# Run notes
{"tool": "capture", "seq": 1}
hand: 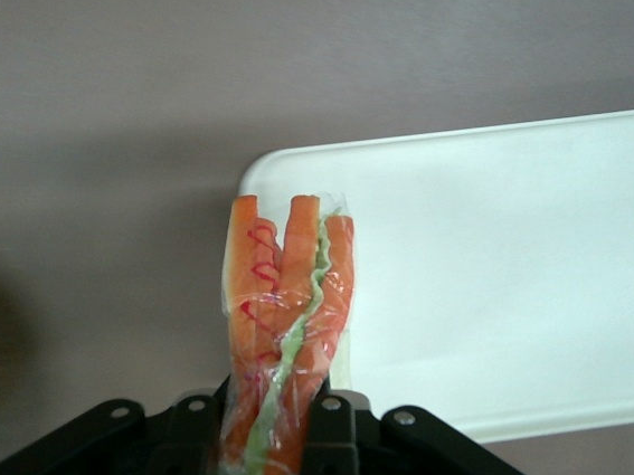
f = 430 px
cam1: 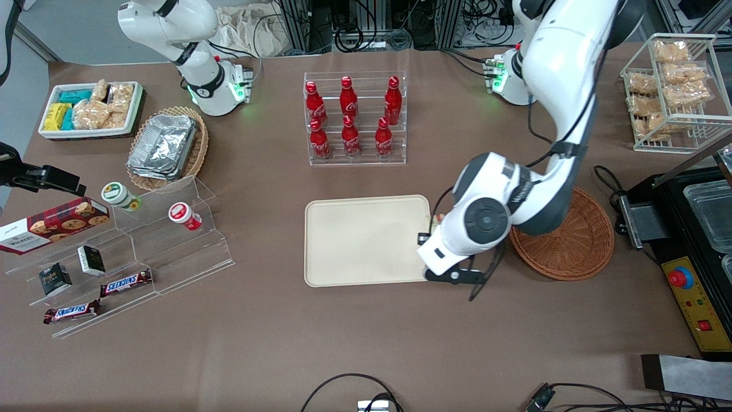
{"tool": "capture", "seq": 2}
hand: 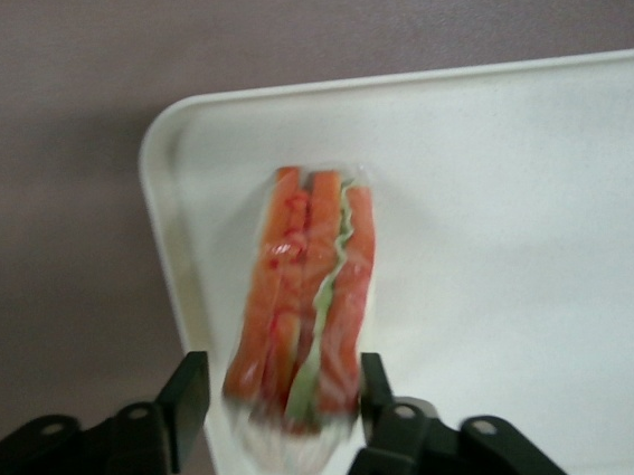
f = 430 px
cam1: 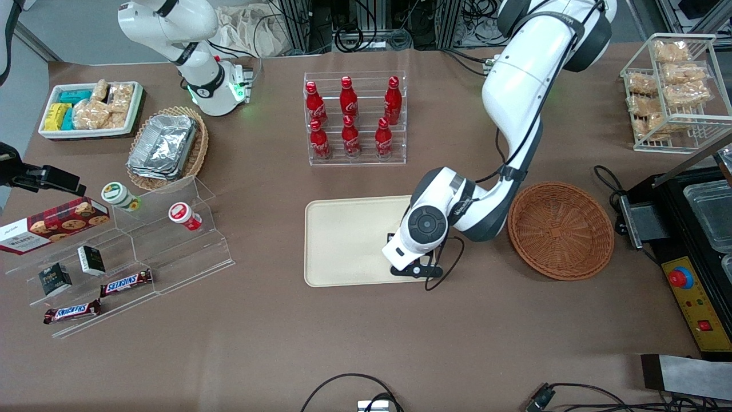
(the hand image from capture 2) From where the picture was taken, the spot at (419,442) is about 10.3 centimetres away.
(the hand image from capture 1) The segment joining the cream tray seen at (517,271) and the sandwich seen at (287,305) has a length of 25.7 centimetres.
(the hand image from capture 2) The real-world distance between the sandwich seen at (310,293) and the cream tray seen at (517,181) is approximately 12.9 centimetres.
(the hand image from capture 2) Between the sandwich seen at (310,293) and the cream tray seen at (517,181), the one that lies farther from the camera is the cream tray.
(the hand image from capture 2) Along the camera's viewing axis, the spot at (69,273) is 23.3 centimetres out.
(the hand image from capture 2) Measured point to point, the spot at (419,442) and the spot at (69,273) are 20.7 centimetres apart.
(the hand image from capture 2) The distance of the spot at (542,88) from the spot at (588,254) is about 9.2 centimetres.
